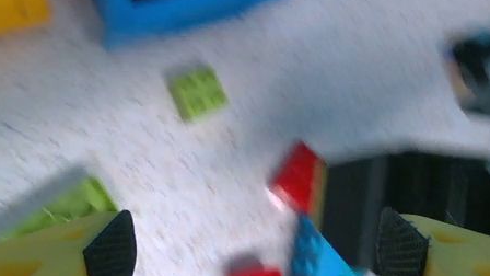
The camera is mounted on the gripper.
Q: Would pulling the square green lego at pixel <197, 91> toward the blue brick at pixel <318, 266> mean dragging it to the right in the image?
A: yes
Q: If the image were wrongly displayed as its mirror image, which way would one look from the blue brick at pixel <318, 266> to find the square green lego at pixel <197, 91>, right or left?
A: right
